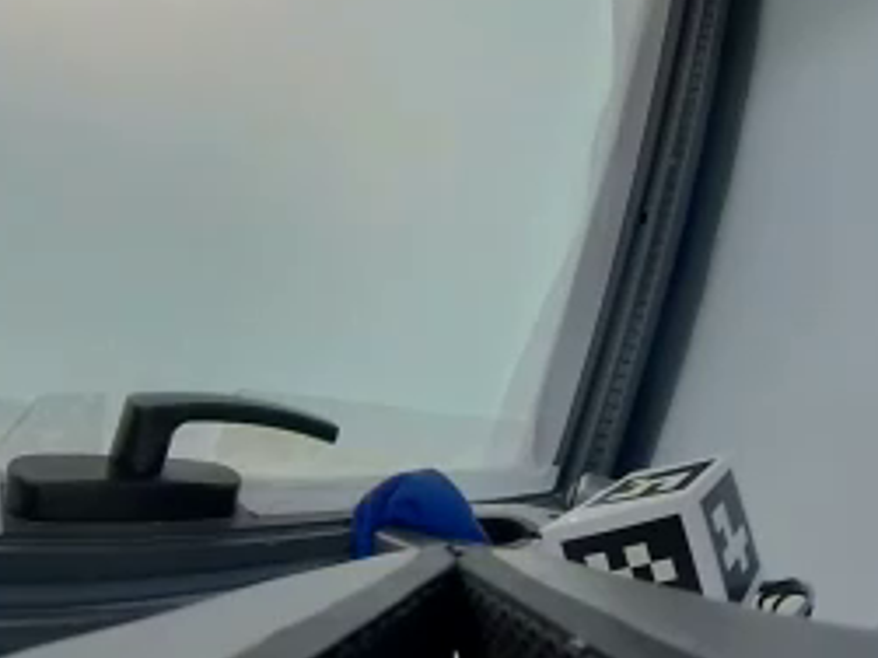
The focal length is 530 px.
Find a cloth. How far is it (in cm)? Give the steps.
Position in the image: (407, 512)
Endpoints: (351, 518), (469, 504)
Apparent size = √((469 - 351)² + (518 - 504)²) = 119 px
Physical size ≈ 6.9 cm
Distance = focal length · physical size / apparent size = 530 · 6.9 / 119 = 30.7 cm
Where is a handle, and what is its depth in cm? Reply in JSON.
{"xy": [152, 449], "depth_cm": 23.1}
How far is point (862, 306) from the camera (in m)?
0.40
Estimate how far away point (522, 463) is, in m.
0.49
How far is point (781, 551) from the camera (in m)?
0.39
